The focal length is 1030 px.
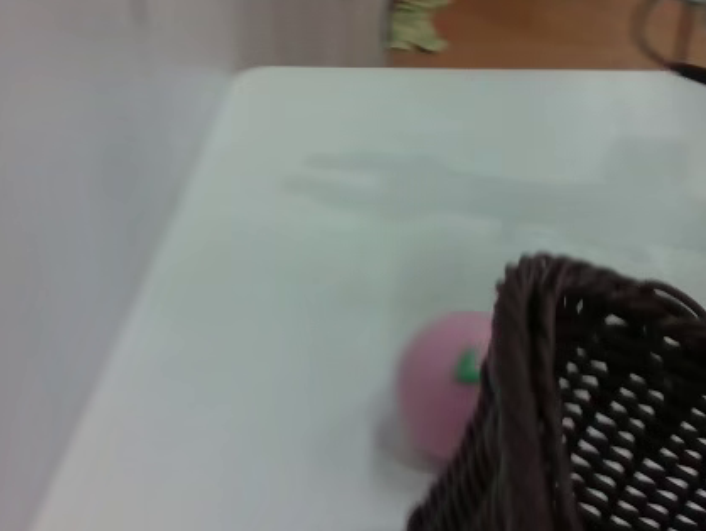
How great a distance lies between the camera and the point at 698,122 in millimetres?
718

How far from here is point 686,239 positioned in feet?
1.986

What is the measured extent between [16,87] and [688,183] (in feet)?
1.402

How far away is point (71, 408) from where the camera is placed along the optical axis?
0.482 m

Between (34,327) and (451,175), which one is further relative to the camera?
(451,175)

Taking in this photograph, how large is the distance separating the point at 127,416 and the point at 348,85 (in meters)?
0.359

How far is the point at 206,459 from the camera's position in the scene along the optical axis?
1.540ft

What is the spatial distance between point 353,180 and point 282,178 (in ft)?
0.151

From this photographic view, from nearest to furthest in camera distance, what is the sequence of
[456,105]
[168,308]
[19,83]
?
1. [19,83]
2. [168,308]
3. [456,105]

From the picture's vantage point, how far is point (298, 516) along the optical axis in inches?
17.32

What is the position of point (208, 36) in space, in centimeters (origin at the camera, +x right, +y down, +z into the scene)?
(-9.8, -15.5, 69.4)

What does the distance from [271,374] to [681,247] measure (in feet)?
0.830

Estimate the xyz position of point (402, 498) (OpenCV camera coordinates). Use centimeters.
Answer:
(2.1, 10.0, 44.4)

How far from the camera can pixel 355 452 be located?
470 mm

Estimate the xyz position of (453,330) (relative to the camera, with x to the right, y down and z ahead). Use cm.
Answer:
(4.2, 2.7, 43.1)

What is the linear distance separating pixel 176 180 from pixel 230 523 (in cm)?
26.3

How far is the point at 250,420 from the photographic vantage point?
489 mm

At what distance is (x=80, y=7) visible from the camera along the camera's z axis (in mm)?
463

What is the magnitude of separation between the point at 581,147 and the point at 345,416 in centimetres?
29.8

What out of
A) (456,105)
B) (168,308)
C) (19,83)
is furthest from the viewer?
(456,105)

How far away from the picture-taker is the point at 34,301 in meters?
0.431

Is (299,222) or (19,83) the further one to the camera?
(299,222)

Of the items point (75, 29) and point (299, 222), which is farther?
point (299, 222)
